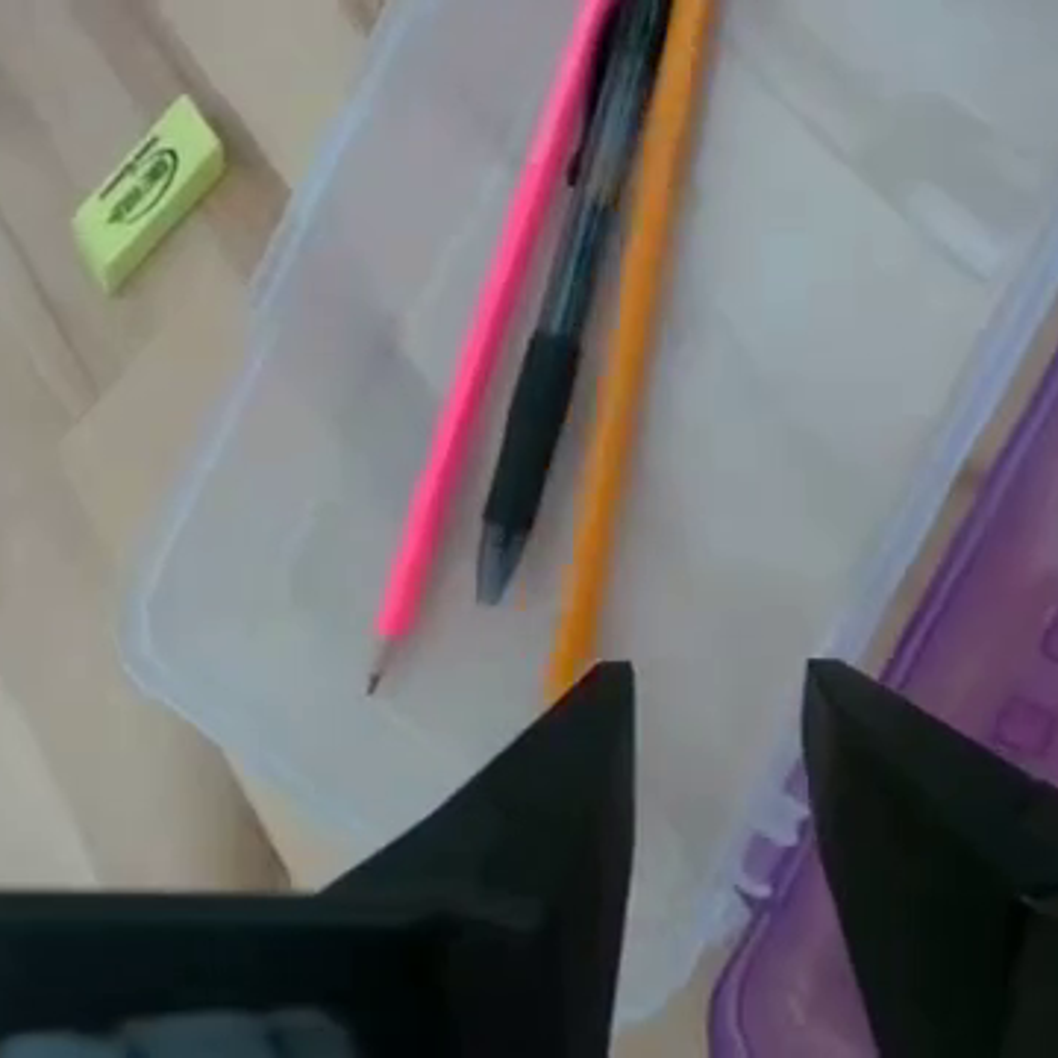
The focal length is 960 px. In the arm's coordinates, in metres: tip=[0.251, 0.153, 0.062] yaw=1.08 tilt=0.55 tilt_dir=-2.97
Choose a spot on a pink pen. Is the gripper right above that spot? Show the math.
Pink pen: at (545, 166)
Where the gripper would land: (814, 661)
Offset right in the picture ≈ -0.055 m
Offset up in the picture ≈ 0.101 m
Picture right, in the arm's axes = (cos(yaw), sin(yaw)) = (cos(1.08), sin(1.08)) = (0.471, 0.882)
Picture up, in the arm's axes = (-sin(yaw), cos(yaw)) = (-0.882, 0.471)
Move = offset right · picture right + offset up · picture up = -0.055 · (0.471, 0.882) + 0.101 · (-0.882, 0.471) = (-0.115, -0.001) m
New position = tip + move = (0.251, 0.153) + (-0.115, -0.001) = (0.136, 0.152) m
Length of the move = √((-0.115)² + (-0.001)²) = 0.115 m
Lined up (within 0.02 m)? 0.115 ≥ 0.02, so no
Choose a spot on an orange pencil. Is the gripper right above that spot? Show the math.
Orange pencil: at (683, 60)
Where the gripper would land: (814, 661)
Offset right in the picture ≈ -0.026 m
Offset up in the picture ≈ 0.118 m
Picture right, in the arm's axes = (cos(yaw), sin(yaw)) = (cos(1.08), sin(1.08)) = (0.471, 0.882)
Picture up, in the arm's axes = (-sin(yaw), cos(yaw)) = (-0.882, 0.471)
Move = offset right · picture right + offset up · picture up = -0.026 · (0.471, 0.882) + 0.118 · (-0.882, 0.471) = (-0.116, 0.033) m
New position = tip + move = (0.251, 0.153) + (-0.116, 0.033) = (0.135, 0.186) m
Length of the move = √((-0.116)² + 0.033²) = 0.121 m
Lined up (within 0.02 m)? 0.121 ≥ 0.02, so no
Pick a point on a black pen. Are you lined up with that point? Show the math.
Black pen: at (551, 357)
Where the gripper would land: (814, 661)
Offset right in the picture ≈ -0.050 m
Offset up in the picture ≈ 0.058 m
Picture right, in the arm's axes = (cos(yaw), sin(yaw)) = (cos(1.08), sin(1.08)) = (0.471, 0.882)
Picture up, in the arm's axes = (-sin(yaw), cos(yaw)) = (-0.882, 0.471)
Move = offset right · picture right + offset up · picture up = -0.050 · (0.471, 0.882) + 0.058 · (-0.882, 0.471) = (-0.075, -0.017) m
New position = tip + move = (0.251, 0.153) + (-0.075, -0.017) = (0.176, 0.136) m
Length of the move = √((-0.075)² + (-0.017)²) = 0.077 m
Lined up (within 0.02 m)? 0.077 ≥ 0.02, so no
